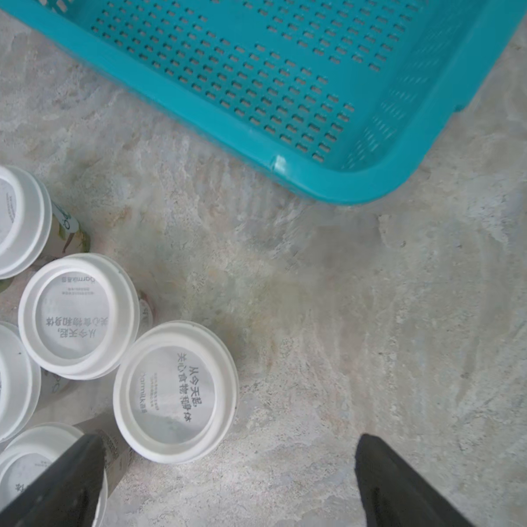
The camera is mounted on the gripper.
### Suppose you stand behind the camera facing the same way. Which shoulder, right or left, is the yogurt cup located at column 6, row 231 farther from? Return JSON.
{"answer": "right"}

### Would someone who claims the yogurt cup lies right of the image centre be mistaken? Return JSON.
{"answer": "yes"}

